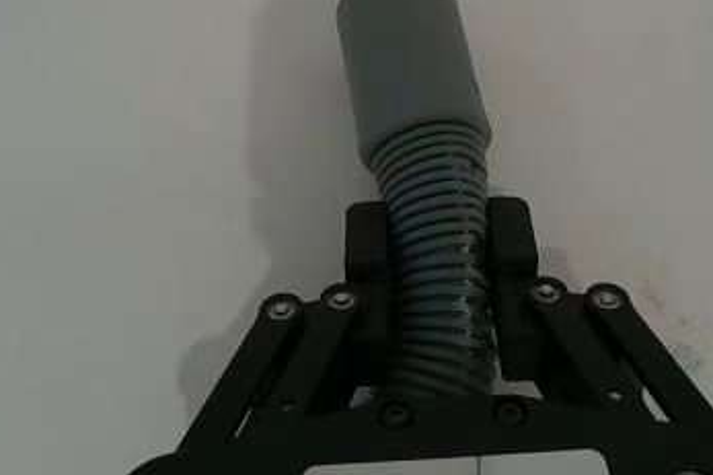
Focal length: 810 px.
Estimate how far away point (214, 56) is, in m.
0.195
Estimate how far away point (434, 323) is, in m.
0.158
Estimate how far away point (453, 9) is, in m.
0.184
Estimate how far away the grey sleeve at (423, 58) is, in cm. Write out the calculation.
Physical size ≈ 2.8 cm
Endpoints: (345, 74), (468, 50)
Size in pixels = √((468 − 345)² + (74 − 50)²) = 125 px
Distance from the camera = focal length × physical size / size in pixels = 810 × 2.8 / 125 = 18.1 cm
